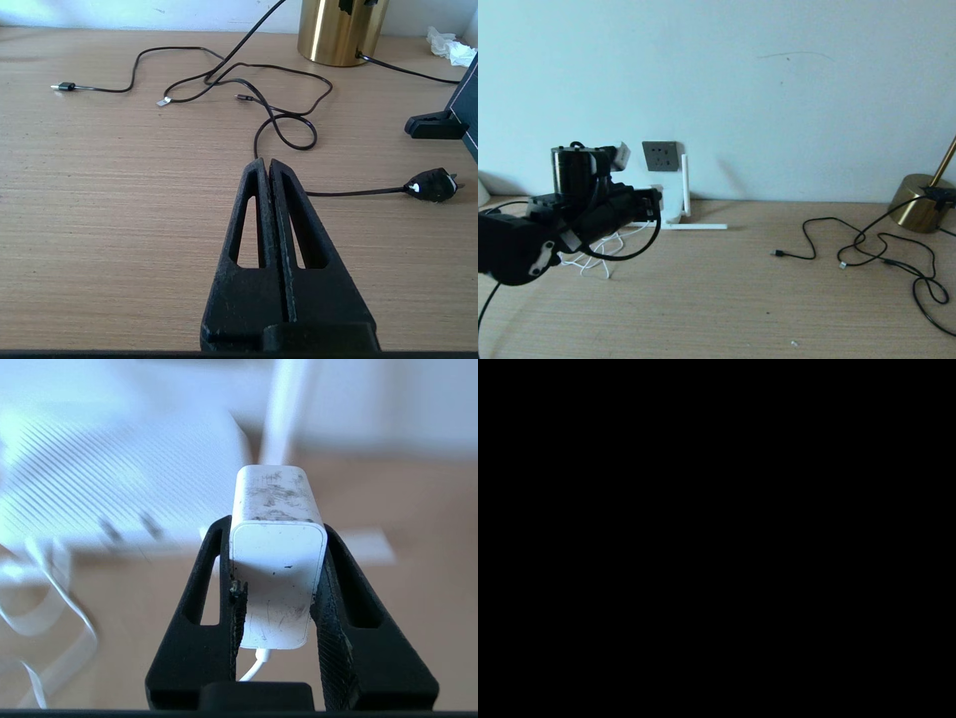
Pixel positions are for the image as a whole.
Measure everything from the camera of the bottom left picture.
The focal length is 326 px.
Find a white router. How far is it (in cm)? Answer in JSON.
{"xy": [113, 489], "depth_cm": 26.2}
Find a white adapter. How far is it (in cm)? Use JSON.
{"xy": [277, 558], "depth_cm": 10.3}
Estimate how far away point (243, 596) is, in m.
0.106
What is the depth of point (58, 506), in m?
0.252
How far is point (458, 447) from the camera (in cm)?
37.5
